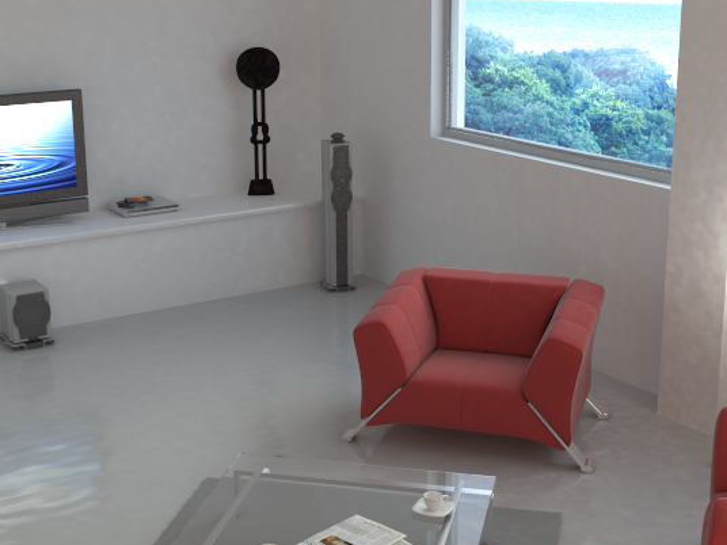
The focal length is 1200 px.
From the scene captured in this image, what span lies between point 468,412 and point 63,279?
339cm

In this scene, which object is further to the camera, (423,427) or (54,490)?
(423,427)

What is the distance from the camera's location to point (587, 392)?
6543 mm

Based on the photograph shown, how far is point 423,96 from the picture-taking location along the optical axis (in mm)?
8423

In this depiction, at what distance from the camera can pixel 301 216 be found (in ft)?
29.7

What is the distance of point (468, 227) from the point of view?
26.9ft

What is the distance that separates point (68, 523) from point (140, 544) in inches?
16.0

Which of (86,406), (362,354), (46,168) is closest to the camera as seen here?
(362,354)

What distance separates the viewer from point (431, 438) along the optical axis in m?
6.36

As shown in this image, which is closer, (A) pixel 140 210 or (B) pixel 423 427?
(B) pixel 423 427

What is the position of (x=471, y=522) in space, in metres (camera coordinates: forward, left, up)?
(4.83, -0.43, -0.99)

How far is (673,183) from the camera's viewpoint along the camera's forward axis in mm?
6338

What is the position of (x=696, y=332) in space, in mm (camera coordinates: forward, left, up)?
(6367, -1730, -313)

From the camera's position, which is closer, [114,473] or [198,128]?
[114,473]

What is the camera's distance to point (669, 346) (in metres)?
6.54

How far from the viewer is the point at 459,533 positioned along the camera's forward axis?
4737 mm

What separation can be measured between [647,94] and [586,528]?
104 inches

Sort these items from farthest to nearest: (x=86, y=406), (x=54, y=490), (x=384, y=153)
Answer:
(x=384, y=153) > (x=86, y=406) > (x=54, y=490)

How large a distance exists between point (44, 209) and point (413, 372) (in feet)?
11.1

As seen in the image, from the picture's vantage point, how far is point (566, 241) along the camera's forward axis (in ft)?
24.3

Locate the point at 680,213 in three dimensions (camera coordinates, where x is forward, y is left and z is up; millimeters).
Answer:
(6331, -1641, 308)

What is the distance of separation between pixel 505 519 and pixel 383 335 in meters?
1.14

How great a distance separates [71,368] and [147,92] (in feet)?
7.81
